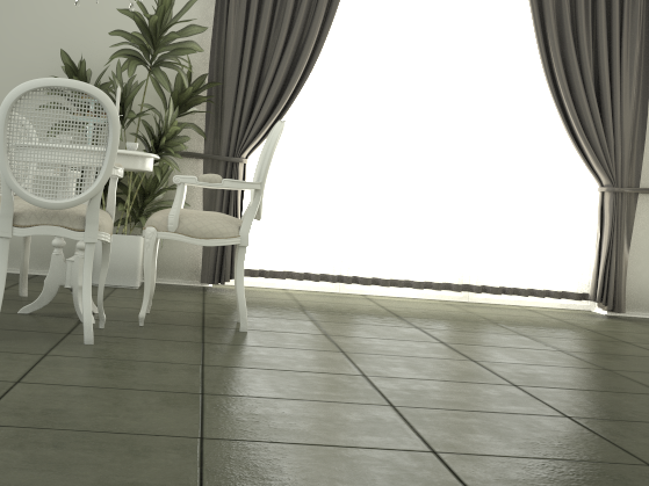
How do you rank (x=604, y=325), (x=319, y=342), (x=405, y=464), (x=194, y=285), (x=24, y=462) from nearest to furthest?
1. (x=24, y=462)
2. (x=405, y=464)
3. (x=319, y=342)
4. (x=604, y=325)
5. (x=194, y=285)

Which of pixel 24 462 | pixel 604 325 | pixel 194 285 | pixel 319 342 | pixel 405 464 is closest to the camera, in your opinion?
pixel 24 462

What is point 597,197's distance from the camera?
781cm

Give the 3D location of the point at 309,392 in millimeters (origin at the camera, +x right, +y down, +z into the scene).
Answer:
(-53, 501, 3501)

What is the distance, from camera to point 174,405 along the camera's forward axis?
3.09m

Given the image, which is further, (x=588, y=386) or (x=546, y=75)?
(x=546, y=75)

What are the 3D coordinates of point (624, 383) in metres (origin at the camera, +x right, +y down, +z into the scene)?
(1.23, 0.57, 4.34)

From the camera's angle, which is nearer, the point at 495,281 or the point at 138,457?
the point at 138,457

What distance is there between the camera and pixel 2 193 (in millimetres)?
4042

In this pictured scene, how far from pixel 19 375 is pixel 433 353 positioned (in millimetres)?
2079

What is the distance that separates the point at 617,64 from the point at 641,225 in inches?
49.2

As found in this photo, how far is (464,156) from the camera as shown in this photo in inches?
301

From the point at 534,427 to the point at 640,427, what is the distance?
1.29 ft

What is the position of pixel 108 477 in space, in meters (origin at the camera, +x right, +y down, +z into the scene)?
(-0.47, 0.51, 2.25)

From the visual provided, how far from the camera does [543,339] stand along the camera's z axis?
579cm

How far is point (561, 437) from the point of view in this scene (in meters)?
3.11

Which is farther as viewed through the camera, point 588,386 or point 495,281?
point 495,281

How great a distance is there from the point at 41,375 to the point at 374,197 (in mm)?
4401

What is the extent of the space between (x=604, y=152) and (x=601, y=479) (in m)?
5.20

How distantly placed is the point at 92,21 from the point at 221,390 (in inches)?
184

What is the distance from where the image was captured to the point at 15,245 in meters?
7.34

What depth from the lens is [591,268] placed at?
782 centimetres

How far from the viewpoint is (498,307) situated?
25.2ft
